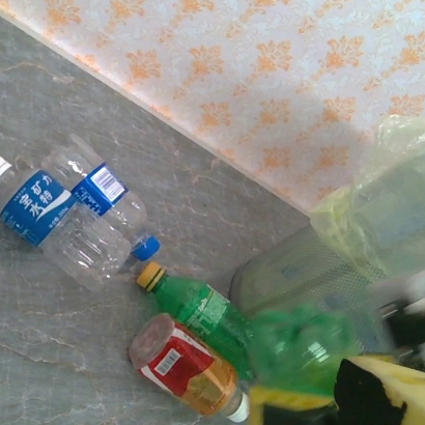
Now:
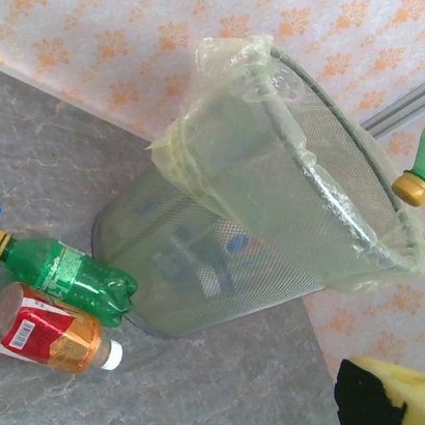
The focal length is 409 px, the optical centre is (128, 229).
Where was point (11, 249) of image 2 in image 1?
[164, 283]
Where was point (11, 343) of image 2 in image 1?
[156, 368]
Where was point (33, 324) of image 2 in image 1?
[179, 355]
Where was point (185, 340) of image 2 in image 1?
hidden
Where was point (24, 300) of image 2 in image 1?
[175, 330]
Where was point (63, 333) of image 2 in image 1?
[203, 371]
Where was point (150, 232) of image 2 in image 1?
[298, 293]
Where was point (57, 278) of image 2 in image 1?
[202, 318]
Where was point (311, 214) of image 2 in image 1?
out of view
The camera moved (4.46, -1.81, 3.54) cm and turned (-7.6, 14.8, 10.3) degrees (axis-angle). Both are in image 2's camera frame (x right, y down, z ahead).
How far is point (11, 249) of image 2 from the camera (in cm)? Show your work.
Same point in image 1: (164, 283)
Lens distortion: small
Without the rotation = (164, 283) rotated by (7.6, -14.8, -10.3) degrees = (62, 231)
Parallax in x = 62 - 11 = 51 px
Pixels from centre = 62 - 128 = -66 px
Depth = (focal length * move right - pixels from centre * move ahead) / parallax = (409 * 4.46 - (-66) * 3.54) / 51 = (1824.14 - (-233.64)) / 51 = 2057.78 / 51 = 40.3 cm
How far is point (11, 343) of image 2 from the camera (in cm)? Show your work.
Same point in image 1: (156, 368)
Lens distortion: small
Without the rotation = (156, 368) rotated by (7.6, -14.8, -10.3) degrees = (70, 313)
Parallax in x = 70 - 11 = 59 px
Pixels from centre = 70 - 128 = -58 px
Depth = (focal length * move right - pixels from centre * move ahead) / parallax = (409 * 4.46 - (-58) * 3.54) / 59 = (1824.14 - (-205.32)) / 59 = 2029.46 / 59 = 34.4 cm
